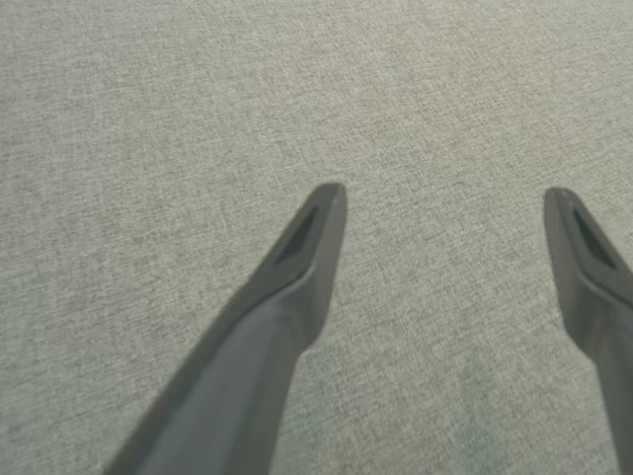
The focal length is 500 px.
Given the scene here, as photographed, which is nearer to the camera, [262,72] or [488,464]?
[488,464]

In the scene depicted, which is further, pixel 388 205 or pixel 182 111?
pixel 182 111

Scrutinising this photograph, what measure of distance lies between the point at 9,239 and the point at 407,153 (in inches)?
5.29

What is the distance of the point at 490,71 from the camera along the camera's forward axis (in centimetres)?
22.4

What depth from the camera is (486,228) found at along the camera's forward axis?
17.8 cm

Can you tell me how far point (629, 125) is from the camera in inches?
8.27

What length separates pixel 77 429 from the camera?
146mm

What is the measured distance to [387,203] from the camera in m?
0.182

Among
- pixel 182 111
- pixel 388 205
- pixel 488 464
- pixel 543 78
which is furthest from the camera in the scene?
pixel 543 78

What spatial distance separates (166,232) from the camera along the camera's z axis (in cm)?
17.5

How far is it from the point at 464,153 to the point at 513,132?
2.9 centimetres

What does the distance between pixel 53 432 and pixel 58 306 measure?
3.5 cm

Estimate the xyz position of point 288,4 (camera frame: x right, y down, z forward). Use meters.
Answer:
(-0.015, -0.118, 0.246)

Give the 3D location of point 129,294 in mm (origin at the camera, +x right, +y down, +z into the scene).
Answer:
(-54, 16, 164)

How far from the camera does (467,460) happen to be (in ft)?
0.467

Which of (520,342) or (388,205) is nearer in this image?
(520,342)

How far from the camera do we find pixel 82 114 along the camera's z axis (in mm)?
200

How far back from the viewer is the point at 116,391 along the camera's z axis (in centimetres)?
15.0

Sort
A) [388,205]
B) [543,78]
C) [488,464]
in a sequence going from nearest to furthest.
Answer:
[488,464]
[388,205]
[543,78]

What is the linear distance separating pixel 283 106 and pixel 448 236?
8.7cm

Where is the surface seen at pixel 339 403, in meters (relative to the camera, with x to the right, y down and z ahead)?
(0.007, 0.047, 0.149)

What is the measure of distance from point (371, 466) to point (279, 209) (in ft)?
0.284

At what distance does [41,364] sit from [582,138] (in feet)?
0.702
